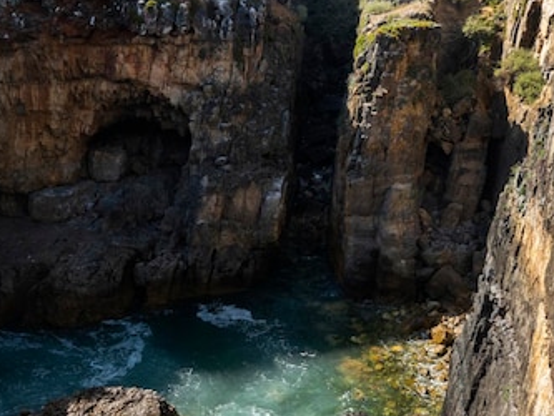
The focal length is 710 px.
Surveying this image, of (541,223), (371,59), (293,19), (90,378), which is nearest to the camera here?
(541,223)

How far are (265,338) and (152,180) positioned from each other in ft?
32.1

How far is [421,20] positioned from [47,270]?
1825cm

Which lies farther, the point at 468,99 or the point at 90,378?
the point at 468,99

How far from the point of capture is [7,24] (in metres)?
27.9

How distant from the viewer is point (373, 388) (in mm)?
23379

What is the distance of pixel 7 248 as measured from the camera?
29.1 metres

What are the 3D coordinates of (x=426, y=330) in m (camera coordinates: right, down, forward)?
(5.49, 4.51, 26.39)

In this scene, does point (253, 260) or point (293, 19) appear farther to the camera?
point (293, 19)

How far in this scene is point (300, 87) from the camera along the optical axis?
39.5 meters

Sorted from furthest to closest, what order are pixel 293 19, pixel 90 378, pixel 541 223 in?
pixel 293 19, pixel 90 378, pixel 541 223

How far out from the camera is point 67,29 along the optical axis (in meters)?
29.2

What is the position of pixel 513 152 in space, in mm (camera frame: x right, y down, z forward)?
(8826, -2073, 27258)

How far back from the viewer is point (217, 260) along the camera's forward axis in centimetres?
2961

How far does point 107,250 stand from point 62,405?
29.8 feet

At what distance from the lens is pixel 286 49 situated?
34383mm

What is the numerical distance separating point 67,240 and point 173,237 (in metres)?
4.52

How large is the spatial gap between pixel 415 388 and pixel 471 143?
11.2m

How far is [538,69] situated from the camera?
27.3 m

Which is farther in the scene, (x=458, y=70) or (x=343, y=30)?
(x=343, y=30)

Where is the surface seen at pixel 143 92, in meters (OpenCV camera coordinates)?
(-5.91, -5.11, 31.48)

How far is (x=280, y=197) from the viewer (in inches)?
1196

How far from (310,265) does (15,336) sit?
1288 cm
